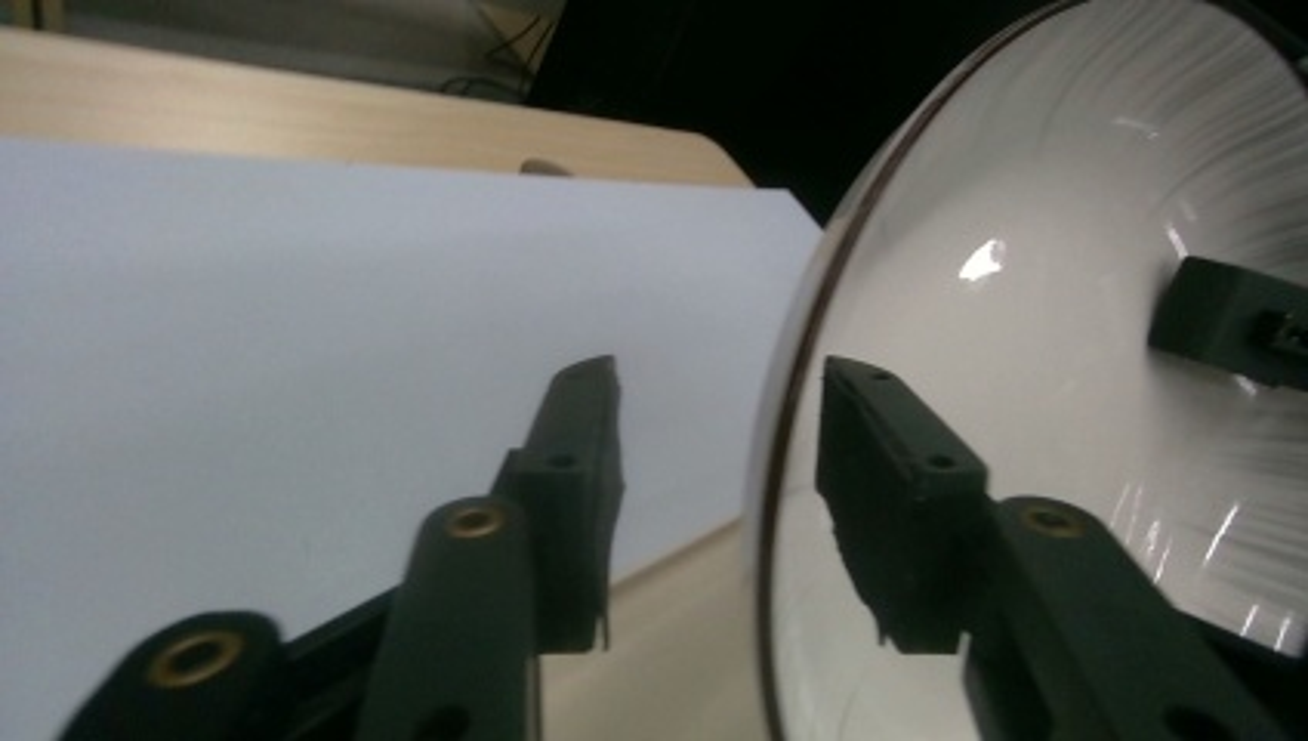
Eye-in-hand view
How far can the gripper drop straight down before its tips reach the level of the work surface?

Around 5.6 inches

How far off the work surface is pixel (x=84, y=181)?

Around 0.6 inches

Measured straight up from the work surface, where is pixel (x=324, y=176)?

Around 0.6 inches

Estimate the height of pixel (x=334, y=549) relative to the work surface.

Around 0.0 inches

